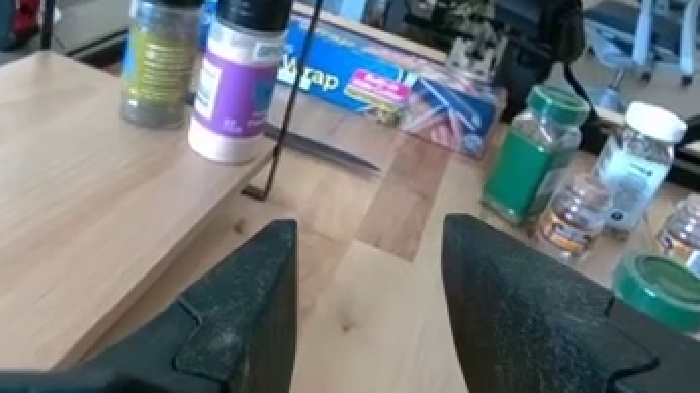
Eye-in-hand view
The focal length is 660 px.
> Would the dark-lidded jar survive a crop that discards the left half of the image?
no
> Would the horizontal pixel coordinate of the centre be larger than that of the dark-lidded jar?
yes
